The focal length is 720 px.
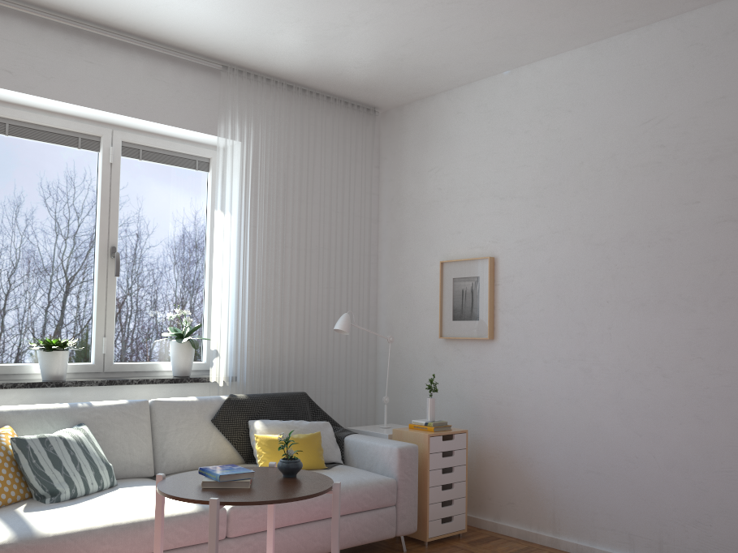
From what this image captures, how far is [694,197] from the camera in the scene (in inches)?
143

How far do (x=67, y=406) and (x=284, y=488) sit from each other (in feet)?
5.41

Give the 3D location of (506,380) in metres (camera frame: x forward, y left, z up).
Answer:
(4.45, -0.85, -0.65)

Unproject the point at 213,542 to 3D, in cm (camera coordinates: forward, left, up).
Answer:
(221, 48, -83)

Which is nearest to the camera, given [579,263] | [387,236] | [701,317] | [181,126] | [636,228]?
[701,317]

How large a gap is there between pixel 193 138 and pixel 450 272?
1.87 metres

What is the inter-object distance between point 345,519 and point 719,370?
2004 mm

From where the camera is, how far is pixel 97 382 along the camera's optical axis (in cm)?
396

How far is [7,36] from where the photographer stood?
3.80m

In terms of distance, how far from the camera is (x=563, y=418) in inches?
162

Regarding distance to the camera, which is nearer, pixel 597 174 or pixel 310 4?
pixel 310 4

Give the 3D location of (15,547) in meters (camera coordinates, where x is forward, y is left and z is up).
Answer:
(2.63, 1.30, -1.00)

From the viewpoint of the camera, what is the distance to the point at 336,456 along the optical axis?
13.6ft

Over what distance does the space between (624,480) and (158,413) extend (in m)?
2.53

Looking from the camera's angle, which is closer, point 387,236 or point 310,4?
point 310,4

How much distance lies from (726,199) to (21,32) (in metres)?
3.70

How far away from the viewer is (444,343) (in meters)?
4.86

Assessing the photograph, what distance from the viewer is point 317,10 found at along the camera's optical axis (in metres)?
3.83

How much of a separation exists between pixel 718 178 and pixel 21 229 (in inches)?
145

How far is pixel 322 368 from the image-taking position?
4949 millimetres

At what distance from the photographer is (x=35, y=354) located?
4.03 metres

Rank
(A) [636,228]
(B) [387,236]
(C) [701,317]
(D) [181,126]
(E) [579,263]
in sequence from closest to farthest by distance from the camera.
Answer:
(C) [701,317] → (A) [636,228] → (E) [579,263] → (D) [181,126] → (B) [387,236]

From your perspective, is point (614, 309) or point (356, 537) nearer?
point (356, 537)
